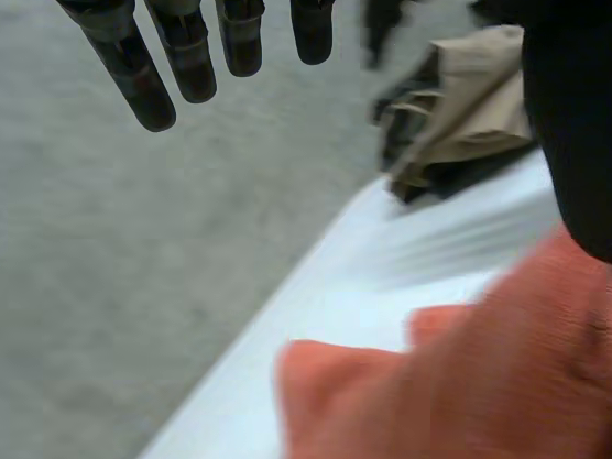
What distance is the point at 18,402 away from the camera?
0.520 m

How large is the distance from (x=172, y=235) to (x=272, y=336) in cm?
23.0

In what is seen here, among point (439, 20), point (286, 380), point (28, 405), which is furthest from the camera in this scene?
point (439, 20)

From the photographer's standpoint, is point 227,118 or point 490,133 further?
point 227,118

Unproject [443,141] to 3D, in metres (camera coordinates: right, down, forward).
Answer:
(0.157, -0.101, 0.488)

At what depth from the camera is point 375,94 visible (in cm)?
105.1

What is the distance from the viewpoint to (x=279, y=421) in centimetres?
39.0

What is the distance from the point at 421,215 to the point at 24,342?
514 millimetres

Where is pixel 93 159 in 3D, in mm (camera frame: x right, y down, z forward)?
(-308, -103, 637)

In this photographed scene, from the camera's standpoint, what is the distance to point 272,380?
1.544 ft

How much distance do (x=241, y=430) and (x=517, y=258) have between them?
0.993ft

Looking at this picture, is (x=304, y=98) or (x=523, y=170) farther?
(x=304, y=98)

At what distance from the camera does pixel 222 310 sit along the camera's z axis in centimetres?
69.0

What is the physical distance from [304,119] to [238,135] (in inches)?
6.63

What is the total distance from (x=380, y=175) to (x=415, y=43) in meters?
0.493

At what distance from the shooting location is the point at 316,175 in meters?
0.872

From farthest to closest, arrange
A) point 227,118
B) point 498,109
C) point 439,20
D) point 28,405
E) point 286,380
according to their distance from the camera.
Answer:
point 439,20, point 227,118, point 28,405, point 498,109, point 286,380

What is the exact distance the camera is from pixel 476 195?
484 millimetres

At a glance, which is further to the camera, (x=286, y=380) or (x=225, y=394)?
(x=225, y=394)

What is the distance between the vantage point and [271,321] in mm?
633

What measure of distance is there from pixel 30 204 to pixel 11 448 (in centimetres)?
29.3

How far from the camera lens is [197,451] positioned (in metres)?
0.460

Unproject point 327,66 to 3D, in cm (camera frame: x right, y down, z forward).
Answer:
(4.9, -37.0, 97.4)
